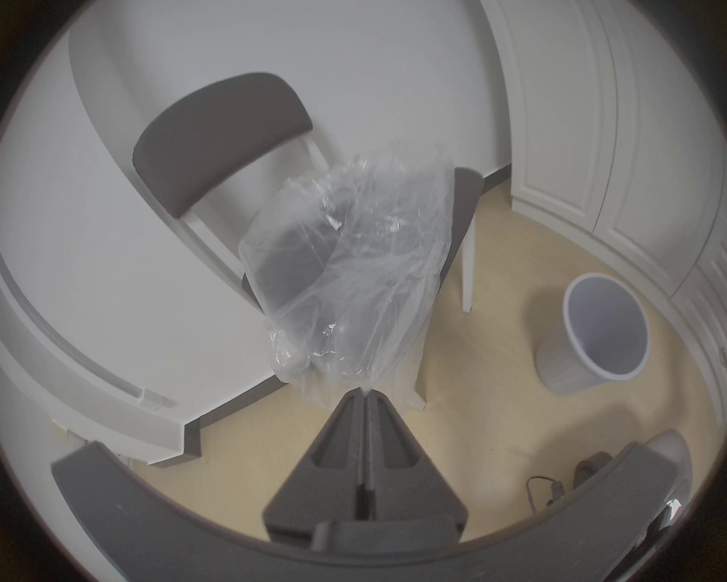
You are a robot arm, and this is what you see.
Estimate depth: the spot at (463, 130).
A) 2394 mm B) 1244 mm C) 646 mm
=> C) 646 mm
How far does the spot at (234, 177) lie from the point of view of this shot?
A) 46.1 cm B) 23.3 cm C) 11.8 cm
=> A) 46.1 cm
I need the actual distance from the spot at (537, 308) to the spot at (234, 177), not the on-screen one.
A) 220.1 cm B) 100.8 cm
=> B) 100.8 cm
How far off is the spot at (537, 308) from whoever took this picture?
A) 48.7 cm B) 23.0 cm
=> A) 48.7 cm
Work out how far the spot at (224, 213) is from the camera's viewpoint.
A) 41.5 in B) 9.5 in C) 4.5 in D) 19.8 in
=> D) 19.8 in
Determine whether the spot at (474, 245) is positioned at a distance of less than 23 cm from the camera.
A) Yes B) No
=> B) No
